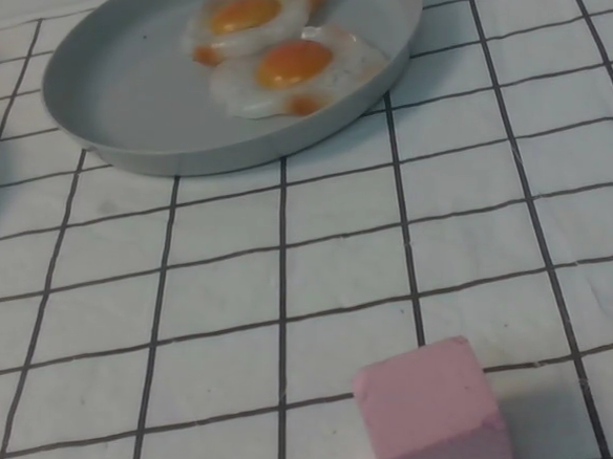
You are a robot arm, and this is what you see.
Prompt: The spot at 467,250 or the spot at 318,127: which one is farther away from the camera?
Response: spot at 318,127

Prompt: Looking at this photo, is the spot at 58,202 or the spot at 231,424 farther from where the picture was taken?
Response: spot at 58,202

Prompt: Quick check: how far is the spot at 588,66 from the spot at 58,202 (centimetres)? A rough figure will do. Just the number.
Response: 24

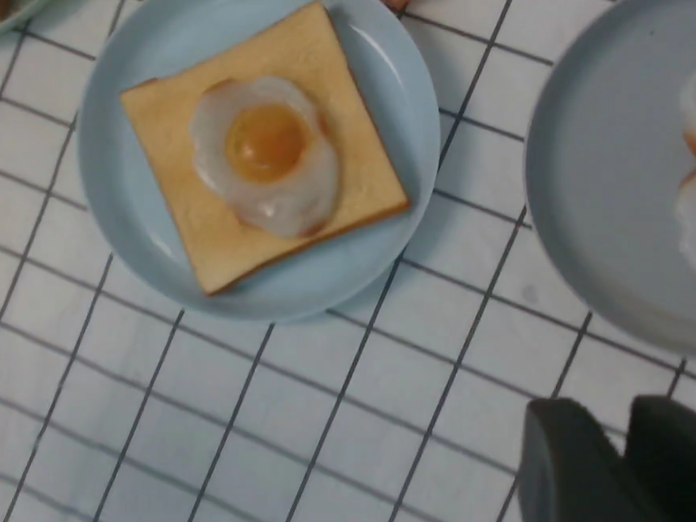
Prompt: Quick check: how far is the spot at 89,267 from the spot at 348,280 (centimetres)? A rough figure will do. Just the number.
Response: 14

